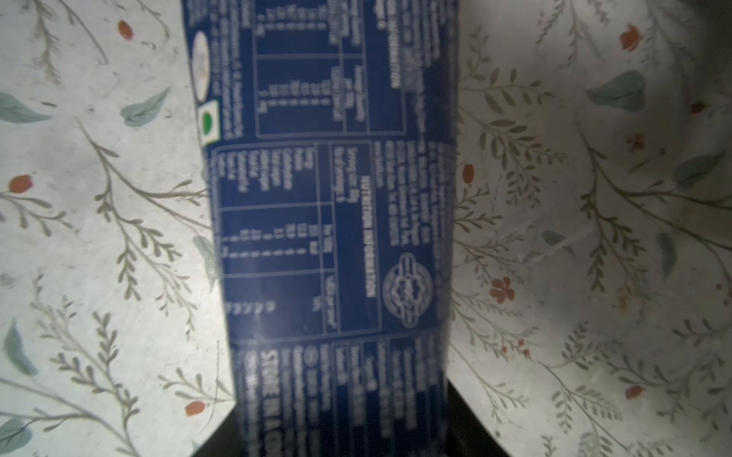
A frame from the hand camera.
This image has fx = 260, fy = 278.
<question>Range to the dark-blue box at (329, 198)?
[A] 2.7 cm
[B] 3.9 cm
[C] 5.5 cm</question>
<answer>[C]</answer>
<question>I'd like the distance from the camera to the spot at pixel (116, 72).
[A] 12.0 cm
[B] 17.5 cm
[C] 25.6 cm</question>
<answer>[A]</answer>
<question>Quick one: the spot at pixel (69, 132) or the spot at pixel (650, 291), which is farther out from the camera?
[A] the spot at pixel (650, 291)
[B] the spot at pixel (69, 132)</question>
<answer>[A]</answer>
